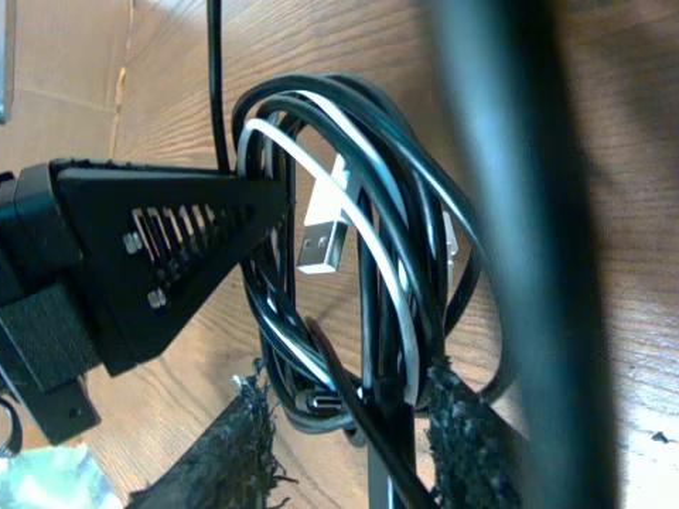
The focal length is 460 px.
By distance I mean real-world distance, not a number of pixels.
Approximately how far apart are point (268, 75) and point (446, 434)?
0.386 m

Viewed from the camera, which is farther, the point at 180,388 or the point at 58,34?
the point at 58,34

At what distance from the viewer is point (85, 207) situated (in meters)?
0.132

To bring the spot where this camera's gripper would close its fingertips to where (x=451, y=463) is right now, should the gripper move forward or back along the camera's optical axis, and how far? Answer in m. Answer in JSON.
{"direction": "back", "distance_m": 0.028}

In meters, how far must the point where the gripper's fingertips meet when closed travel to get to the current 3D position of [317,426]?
0.058

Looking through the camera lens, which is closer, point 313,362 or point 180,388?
point 313,362

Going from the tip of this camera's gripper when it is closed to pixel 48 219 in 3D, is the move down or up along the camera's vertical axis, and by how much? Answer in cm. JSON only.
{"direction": "up", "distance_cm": 4.3}

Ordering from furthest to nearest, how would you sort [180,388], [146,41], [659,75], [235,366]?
1. [146,41]
2. [180,388]
3. [235,366]
4. [659,75]

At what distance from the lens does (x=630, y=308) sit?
0.171 metres

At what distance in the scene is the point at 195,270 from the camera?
163 millimetres

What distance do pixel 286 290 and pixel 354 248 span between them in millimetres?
122

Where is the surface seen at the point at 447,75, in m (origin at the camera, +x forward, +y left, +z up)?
(0.249, -0.059, 0.097)

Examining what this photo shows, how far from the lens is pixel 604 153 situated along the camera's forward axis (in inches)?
7.22

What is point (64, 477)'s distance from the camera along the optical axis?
805 millimetres

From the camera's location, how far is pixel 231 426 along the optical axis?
0.256 feet

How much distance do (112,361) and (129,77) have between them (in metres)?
0.779

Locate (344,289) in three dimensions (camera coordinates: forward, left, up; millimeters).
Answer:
(298, -3, -22)

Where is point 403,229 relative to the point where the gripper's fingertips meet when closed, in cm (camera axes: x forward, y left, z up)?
(2.7, -1.8, 4.1)

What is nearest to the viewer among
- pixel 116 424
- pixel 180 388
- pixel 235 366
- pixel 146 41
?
pixel 235 366

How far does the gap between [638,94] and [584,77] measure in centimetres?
2.4

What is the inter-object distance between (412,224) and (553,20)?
148 mm

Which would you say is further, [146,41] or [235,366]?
[146,41]

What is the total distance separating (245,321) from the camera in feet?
1.286

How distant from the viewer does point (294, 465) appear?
0.320m

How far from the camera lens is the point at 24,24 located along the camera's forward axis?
71.7 centimetres

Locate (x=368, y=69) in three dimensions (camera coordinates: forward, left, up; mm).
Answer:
(300, -19, 121)

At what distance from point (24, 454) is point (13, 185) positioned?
33.57 inches
